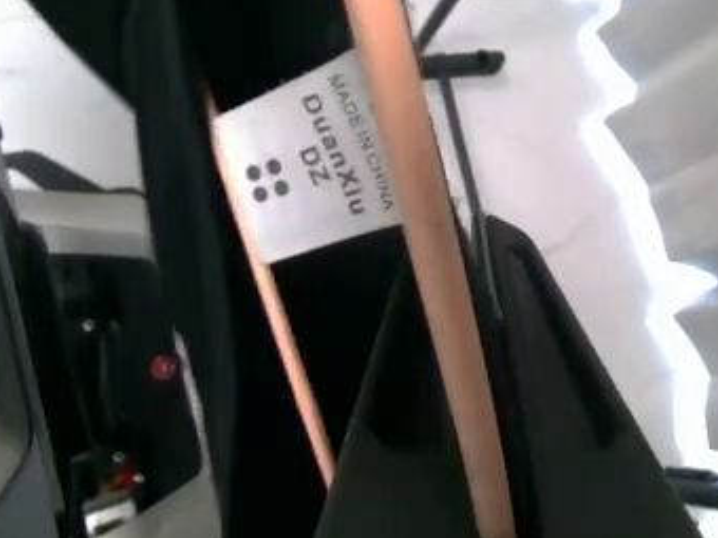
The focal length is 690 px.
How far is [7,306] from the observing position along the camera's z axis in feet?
1.110

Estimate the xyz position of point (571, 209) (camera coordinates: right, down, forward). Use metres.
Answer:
(0.400, -0.112, 1.265)

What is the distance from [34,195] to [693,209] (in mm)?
1014

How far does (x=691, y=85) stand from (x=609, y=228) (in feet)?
0.991

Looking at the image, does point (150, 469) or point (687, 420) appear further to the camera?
point (687, 420)

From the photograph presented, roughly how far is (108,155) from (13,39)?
239 mm

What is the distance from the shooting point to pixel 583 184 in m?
1.277

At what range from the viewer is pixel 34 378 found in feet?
1.104

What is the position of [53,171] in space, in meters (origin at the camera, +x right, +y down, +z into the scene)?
(-0.427, -0.137, 0.986)

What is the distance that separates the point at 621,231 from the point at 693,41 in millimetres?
363

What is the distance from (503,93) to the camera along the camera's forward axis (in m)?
1.278

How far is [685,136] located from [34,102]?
1056 millimetres

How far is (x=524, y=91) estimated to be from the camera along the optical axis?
128.8 cm

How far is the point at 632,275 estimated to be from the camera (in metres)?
1.260

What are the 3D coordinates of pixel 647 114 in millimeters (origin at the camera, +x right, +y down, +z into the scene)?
(516, -276, 1184)

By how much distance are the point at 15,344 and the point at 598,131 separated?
1.171 meters

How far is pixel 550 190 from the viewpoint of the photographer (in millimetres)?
1263

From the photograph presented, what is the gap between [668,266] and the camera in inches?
47.91

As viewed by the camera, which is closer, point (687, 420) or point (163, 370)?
point (163, 370)

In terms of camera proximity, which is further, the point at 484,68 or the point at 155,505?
the point at 484,68

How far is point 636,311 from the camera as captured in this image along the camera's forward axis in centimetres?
125.2
